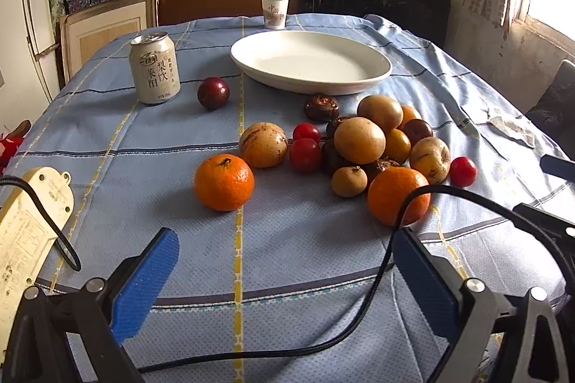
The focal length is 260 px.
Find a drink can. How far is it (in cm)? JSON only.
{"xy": [152, 50], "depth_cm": 27.8}
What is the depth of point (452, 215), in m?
0.191
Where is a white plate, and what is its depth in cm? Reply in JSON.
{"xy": [306, 62], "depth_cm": 42.9}
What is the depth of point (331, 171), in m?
0.229
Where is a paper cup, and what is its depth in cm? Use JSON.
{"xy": [275, 6], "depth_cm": 57.9}
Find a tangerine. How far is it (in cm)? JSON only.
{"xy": [223, 181], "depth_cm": 18.4}
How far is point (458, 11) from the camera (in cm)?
129.0
